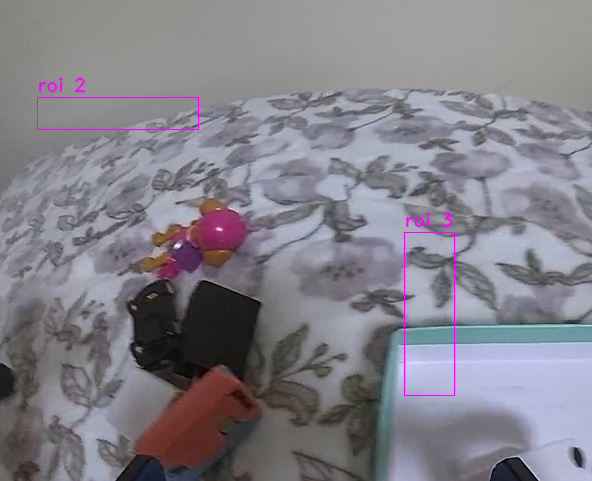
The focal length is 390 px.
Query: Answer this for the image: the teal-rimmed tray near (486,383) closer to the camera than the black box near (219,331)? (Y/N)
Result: Y
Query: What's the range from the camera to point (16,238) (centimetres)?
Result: 48.0
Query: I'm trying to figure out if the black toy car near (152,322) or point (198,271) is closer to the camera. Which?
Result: black toy car near (152,322)
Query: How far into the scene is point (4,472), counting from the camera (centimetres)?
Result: 21.1
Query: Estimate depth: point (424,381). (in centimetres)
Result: 19.0
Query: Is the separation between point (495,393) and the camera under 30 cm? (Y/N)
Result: Y
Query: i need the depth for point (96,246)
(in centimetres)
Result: 37.6
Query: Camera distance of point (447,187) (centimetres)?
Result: 29.7
